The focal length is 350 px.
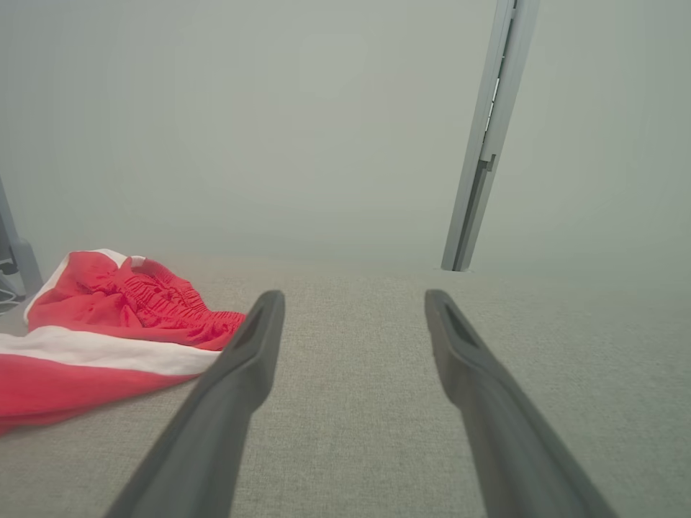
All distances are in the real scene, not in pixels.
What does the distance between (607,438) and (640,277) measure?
785 mm

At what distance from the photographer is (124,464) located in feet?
0.677

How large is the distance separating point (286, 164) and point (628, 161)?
2.306 ft

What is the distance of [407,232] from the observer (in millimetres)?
778

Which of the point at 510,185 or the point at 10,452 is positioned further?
the point at 510,185

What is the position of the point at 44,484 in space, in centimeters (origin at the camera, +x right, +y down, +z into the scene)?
(-17.2, 12.9, 19.4)

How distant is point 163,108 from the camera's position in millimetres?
683

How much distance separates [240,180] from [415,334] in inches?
21.35

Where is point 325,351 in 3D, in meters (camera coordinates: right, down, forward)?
(-0.017, 0.081, 0.305)

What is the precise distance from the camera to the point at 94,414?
23.6 cm

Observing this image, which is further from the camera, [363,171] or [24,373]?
[363,171]

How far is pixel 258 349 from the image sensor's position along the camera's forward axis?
77mm

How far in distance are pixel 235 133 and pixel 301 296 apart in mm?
446

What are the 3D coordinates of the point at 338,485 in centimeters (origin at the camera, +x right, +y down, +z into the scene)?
(-0.4, 13.4, 20.1)

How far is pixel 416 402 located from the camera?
0.257m

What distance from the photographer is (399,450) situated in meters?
0.222

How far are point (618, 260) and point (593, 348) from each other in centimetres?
61.8

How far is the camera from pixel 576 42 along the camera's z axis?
2.052ft

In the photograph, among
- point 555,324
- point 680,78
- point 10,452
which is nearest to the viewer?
point 10,452

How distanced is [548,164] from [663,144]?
9.30 inches

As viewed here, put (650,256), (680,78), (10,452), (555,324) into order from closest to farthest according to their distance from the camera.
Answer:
(10,452) → (555,324) → (680,78) → (650,256)

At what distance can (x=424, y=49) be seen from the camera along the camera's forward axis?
636 millimetres

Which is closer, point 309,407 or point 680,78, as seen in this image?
point 309,407
